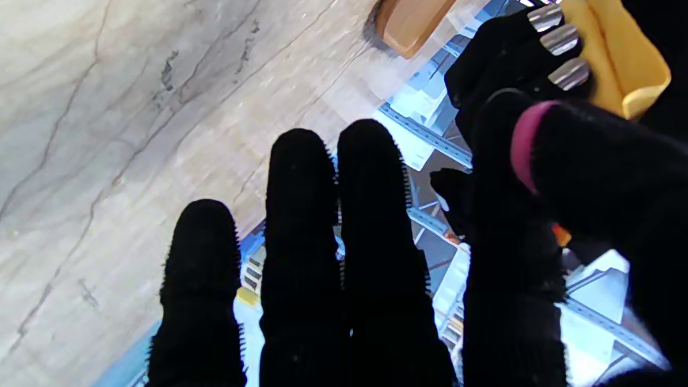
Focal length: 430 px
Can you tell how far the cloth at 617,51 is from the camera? 12.8 cm or so.
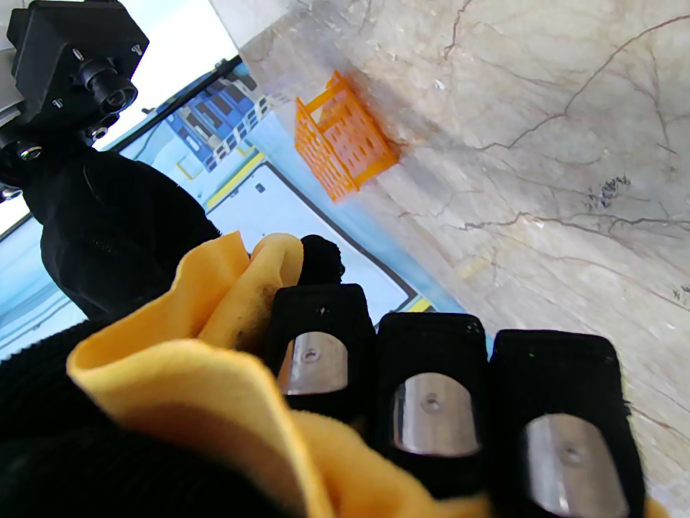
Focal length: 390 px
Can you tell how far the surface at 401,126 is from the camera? 33.2 cm or so.
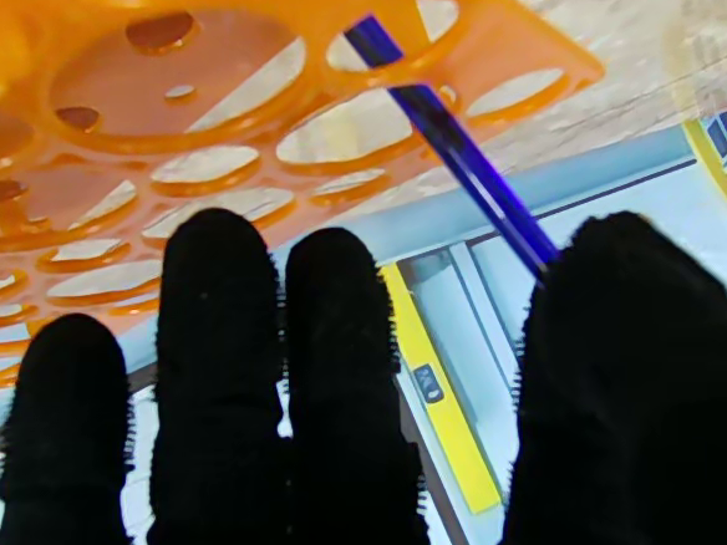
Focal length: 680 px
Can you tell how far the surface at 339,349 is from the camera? 10.5 cm or so.
